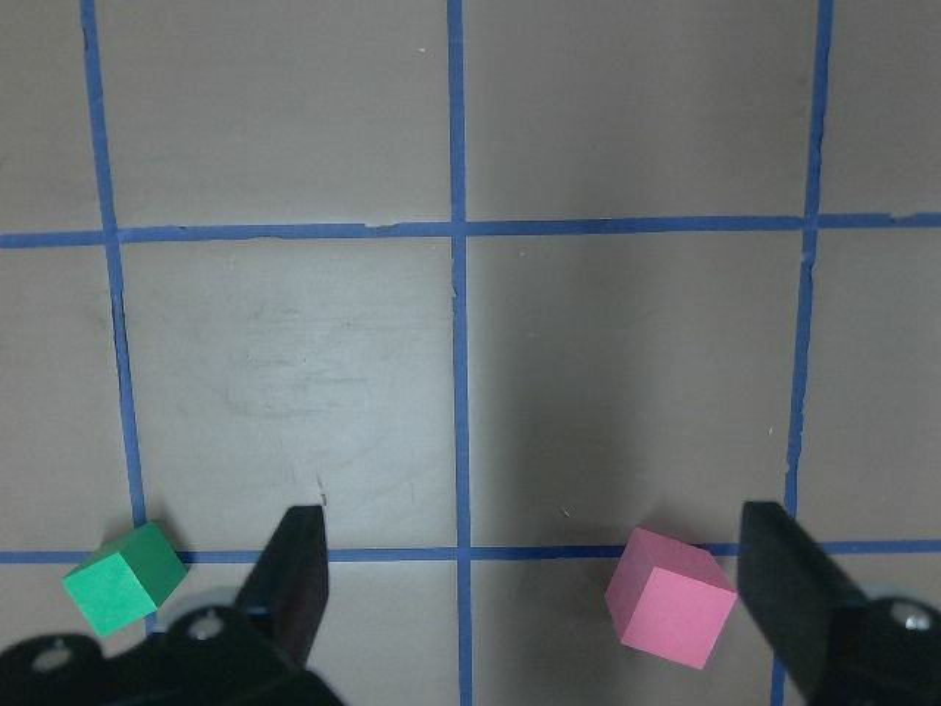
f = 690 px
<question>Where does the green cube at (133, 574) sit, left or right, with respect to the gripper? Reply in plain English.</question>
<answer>I'd say left.</answer>
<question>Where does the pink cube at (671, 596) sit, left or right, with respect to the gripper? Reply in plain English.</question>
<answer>I'd say right.</answer>
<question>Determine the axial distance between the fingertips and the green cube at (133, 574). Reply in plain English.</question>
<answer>About 26.0 cm along the axis.</answer>
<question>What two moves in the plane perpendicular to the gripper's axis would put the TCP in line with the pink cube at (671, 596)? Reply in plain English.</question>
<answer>Go 10.4 cm right and 17.5 cm down.</answer>
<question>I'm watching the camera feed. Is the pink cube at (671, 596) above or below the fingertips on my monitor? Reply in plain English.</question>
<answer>In the 2D image, the pink cube at (671, 596) is below the fingertips.</answer>
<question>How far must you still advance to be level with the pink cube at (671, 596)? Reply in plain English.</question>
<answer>About 25.5 cm.</answer>
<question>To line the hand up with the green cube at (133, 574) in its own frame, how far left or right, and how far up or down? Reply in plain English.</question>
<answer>You'd move 24.8 cm left and 16.7 cm down.</answer>
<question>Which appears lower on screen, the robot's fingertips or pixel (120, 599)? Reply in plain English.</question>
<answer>Pixel (120, 599) is lower in the photo.</answer>
